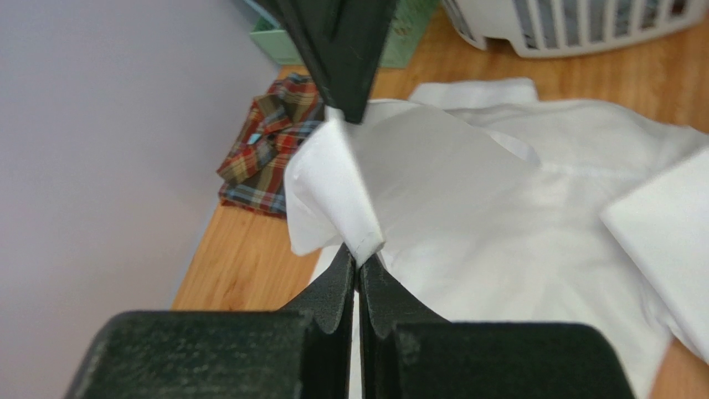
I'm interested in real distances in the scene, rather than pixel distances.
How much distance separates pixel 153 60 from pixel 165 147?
14.1 centimetres

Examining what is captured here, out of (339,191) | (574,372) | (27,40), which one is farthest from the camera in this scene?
(27,40)

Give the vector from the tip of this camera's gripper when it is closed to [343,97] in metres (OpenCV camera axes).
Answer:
(-0.006, -0.064, 0.005)

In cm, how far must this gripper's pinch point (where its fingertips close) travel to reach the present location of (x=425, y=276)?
28.3

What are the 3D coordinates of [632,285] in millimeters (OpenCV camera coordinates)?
(240, 72, 313)

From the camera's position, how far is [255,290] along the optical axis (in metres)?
0.545

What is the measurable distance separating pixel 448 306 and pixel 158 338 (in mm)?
386

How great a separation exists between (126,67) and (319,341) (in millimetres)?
659

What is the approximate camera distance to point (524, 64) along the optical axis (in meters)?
0.456

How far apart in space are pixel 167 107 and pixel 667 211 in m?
0.683

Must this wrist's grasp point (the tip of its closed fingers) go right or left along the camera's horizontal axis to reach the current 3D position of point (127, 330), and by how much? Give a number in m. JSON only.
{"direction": "left", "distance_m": 0.021}

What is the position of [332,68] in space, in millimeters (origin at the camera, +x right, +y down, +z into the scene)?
(-11, -57, 152)

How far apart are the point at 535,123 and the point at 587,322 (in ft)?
0.728

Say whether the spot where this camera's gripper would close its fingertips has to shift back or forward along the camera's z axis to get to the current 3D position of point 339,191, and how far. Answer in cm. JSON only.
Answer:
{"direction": "back", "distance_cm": 2.1}

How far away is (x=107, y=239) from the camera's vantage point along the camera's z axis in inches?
22.04

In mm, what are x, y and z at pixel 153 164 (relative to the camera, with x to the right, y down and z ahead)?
(-344, -64, 596)

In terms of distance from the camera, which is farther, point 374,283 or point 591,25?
point 591,25

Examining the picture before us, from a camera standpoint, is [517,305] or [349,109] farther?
[517,305]

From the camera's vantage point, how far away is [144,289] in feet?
2.008

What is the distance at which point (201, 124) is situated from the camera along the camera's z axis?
0.650 meters

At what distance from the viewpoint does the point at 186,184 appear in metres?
0.643

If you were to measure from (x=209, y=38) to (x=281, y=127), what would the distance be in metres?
0.225

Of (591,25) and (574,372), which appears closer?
(574,372)

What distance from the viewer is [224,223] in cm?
64.9

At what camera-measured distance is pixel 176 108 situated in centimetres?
61.2

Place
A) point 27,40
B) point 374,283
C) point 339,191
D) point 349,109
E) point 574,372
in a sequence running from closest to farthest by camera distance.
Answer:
point 574,372 < point 374,283 < point 339,191 < point 349,109 < point 27,40

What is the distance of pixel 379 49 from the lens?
151 mm
